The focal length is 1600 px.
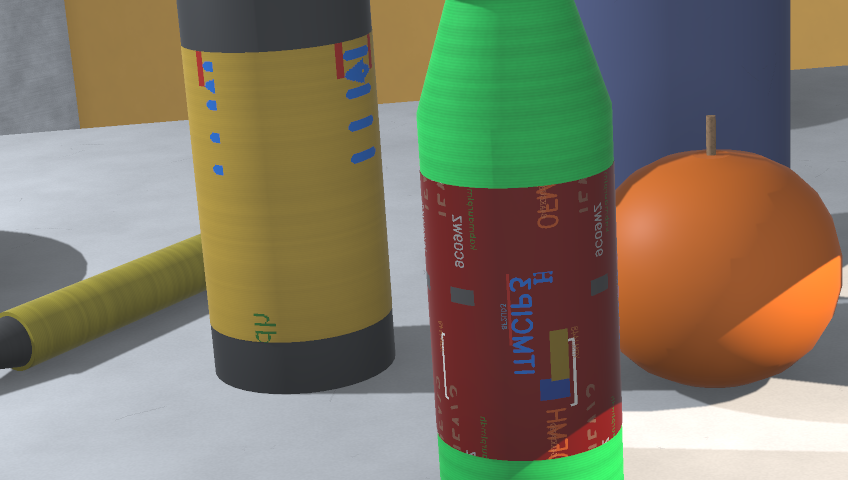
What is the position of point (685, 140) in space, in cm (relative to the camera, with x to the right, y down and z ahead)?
(7.7, -2.9, 47.1)

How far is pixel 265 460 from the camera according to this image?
15.54 inches

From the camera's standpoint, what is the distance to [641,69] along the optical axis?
46.6cm

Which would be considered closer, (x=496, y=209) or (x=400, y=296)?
(x=496, y=209)

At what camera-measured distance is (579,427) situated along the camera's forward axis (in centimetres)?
34.9

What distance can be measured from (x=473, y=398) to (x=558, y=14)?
8.5cm

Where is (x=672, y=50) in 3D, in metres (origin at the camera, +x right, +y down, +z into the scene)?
(0.072, -0.055, 0.463)

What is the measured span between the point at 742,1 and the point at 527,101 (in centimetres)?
16.0

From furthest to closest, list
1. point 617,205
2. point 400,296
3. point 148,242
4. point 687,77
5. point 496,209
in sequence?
point 148,242, point 400,296, point 687,77, point 617,205, point 496,209

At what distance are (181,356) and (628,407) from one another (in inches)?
5.42

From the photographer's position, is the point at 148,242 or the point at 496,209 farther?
the point at 148,242

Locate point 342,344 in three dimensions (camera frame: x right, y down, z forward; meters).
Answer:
(-0.022, 0.028, 0.436)

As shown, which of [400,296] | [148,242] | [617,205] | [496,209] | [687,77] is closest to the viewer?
[496,209]

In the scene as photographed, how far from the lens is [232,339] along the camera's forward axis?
44.0cm

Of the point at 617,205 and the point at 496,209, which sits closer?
the point at 496,209

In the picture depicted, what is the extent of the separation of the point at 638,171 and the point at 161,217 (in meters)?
0.263

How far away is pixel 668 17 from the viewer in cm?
46.1

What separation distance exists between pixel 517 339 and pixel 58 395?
16.4cm

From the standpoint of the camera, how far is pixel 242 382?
44.1cm

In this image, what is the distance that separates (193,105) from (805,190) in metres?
0.161

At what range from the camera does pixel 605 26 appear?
0.466 metres

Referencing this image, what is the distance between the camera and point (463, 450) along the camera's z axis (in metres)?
0.354

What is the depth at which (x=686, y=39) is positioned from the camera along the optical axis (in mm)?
463
